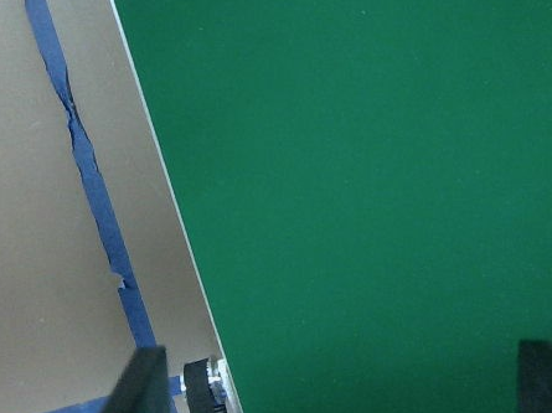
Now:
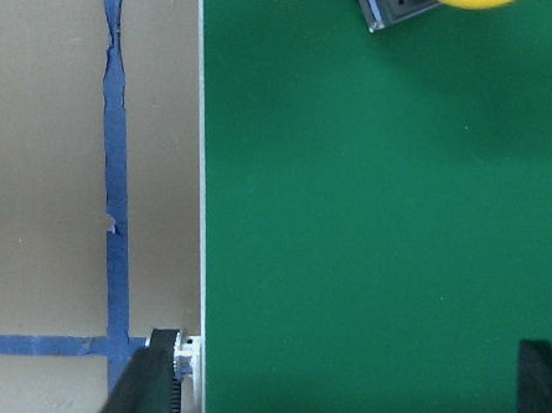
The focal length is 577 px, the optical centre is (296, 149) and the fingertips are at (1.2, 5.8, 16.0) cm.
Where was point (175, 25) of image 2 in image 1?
[122, 83]
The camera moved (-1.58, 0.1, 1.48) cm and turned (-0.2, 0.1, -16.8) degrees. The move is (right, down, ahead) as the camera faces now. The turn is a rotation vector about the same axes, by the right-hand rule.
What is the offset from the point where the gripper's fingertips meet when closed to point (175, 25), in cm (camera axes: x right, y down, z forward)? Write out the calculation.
Match in image 1: (122, 83)
Lens distortion: small
Corrected for the turn = (122, 83) rotated by (0.2, -0.1, 16.8) degrees = (148, 33)
Shift in x = 148 - 175 = -27 px
Pixels from centre = 148 - 296 = -148 px
Depth = (focal length × move right - pixels from centre × move ahead) / shift = (577 × (-1.58) - (-148) × 1.48) / (-27) = (-911.66 - (-219.04)) / (-27) = -692.62 / (-27) = 25.7 cm
Right of the camera = (x - centre x) × depth / focal length = (175 - 296) × 25.7 / 577 = -5.4 cm
Down from the camera = (y - centre y) × depth / focal length = (25 - 149) × 25.7 / 577 = -5.5 cm
From the fingertips = (right, down, depth) - fingertips = (-5.4, -5.5, 25.7) - (1.2, 5.8, 16.0) = (-6.6, -11.3, 9.7) cm
Would the fingertips close on that exact spot? no
